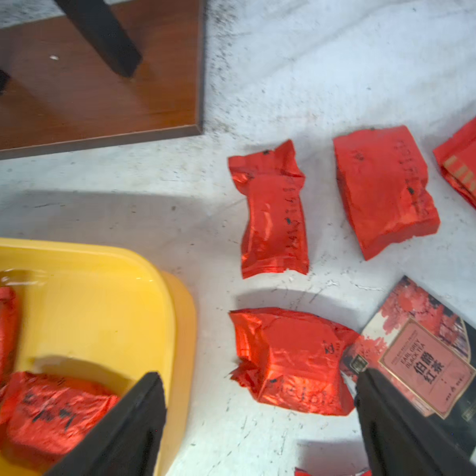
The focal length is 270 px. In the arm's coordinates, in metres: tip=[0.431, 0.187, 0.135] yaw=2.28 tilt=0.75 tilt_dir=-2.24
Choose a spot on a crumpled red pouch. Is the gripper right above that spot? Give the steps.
Crumpled red pouch: pixel (291, 363)
Spot straight below the gripper: (284, 350)
Error right in the picture ≈ 0.005 m
Error up in the picture ≈ -0.007 m
Picture right, in the arm's axes = (cos(yaw), sin(yaw)) = (cos(2.28), sin(2.28)) = (-0.651, 0.759)
Picture up, in the arm's axes = (-sin(yaw), cos(yaw)) = (-0.759, -0.651)
Move = error right * picture right + error up * picture up = 0.005 * (-0.651, 0.759) + (-0.007) * (-0.759, -0.651) = (0.002, 0.008) m
Goal = tip + move = (0.431, 0.187) + (0.002, 0.008) = (0.433, 0.195) m
Length of the move = sqrt(0.002^2 + 0.008^2) = 0.008 m
Lined up (within 0.02 m)? 0.008 < 0.02, so yes
